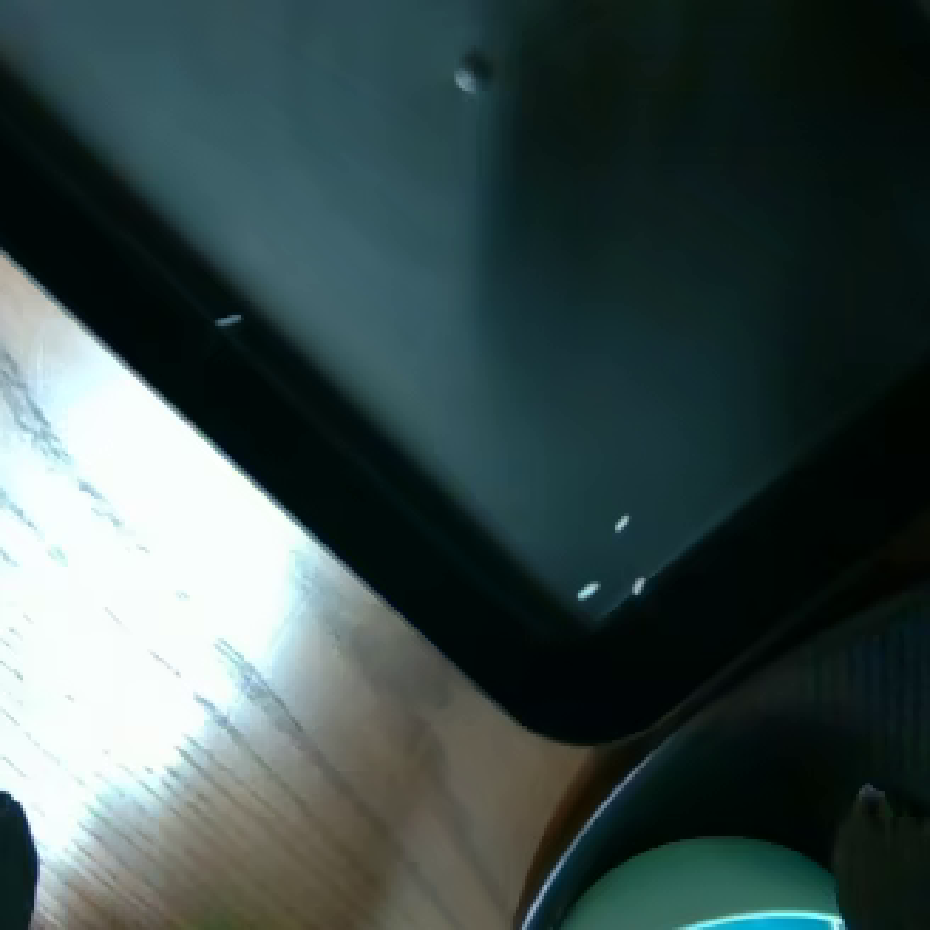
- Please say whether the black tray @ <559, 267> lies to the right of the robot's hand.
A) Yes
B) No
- A
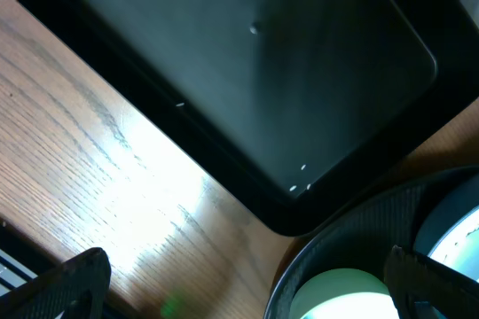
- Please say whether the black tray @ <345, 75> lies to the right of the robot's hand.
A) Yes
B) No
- A
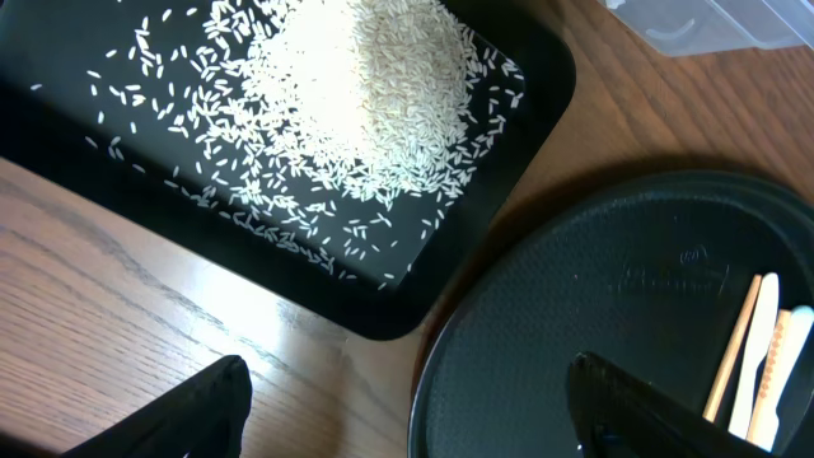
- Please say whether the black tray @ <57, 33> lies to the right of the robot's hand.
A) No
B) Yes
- A
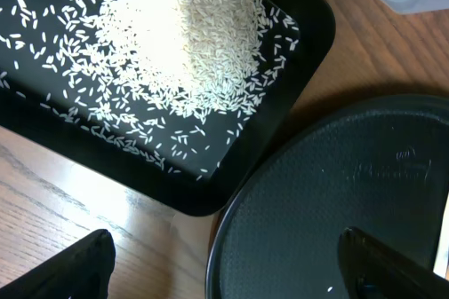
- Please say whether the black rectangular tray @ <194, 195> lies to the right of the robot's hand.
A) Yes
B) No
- B
